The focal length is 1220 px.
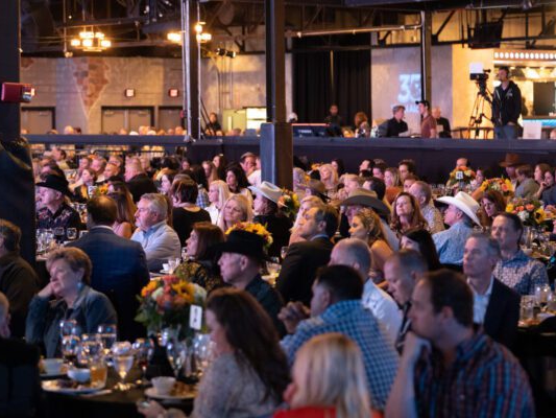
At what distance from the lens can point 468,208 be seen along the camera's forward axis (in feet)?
30.9

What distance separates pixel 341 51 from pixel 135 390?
973 inches

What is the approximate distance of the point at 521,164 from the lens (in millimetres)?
16448

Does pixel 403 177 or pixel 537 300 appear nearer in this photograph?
pixel 537 300

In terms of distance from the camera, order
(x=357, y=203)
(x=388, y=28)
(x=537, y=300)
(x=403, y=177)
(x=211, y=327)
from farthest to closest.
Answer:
(x=388, y=28), (x=403, y=177), (x=357, y=203), (x=537, y=300), (x=211, y=327)

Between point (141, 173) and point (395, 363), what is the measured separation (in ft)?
34.3

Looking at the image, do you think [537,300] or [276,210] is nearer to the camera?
[537,300]

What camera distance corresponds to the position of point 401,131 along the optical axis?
69.3 ft

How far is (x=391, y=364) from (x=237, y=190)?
946 cm

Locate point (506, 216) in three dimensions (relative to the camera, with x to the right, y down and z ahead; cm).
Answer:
(154, 5, 822)

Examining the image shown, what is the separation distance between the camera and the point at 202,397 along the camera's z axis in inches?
181

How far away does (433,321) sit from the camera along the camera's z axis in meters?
4.52

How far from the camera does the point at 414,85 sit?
1118 inches

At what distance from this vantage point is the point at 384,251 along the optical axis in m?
8.35

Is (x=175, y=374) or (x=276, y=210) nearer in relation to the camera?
(x=175, y=374)

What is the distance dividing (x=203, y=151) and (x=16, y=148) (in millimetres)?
12304

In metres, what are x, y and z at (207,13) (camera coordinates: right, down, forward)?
(-1.56, -4.29, 26.78)

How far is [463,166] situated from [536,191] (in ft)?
5.02

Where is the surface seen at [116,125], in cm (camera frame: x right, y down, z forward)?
(-431, -221, 3253)

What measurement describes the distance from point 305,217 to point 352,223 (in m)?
0.39

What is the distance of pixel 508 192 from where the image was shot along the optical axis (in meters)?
13.3

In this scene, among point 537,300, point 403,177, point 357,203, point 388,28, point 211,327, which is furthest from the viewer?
point 388,28

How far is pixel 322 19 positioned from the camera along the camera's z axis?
28.2m
